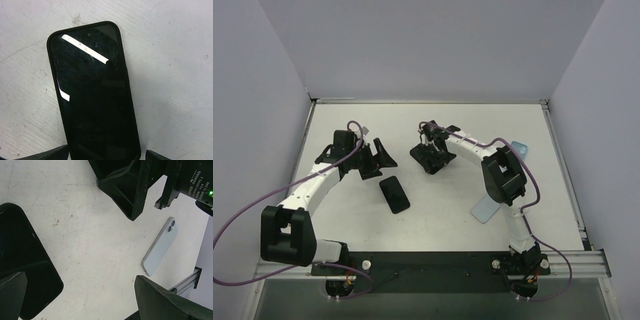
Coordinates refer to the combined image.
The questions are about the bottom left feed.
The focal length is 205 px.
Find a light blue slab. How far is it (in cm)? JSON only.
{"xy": [159, 254], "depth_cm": 50.4}
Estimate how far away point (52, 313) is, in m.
0.322
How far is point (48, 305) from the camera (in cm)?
31.1
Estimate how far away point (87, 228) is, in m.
0.316
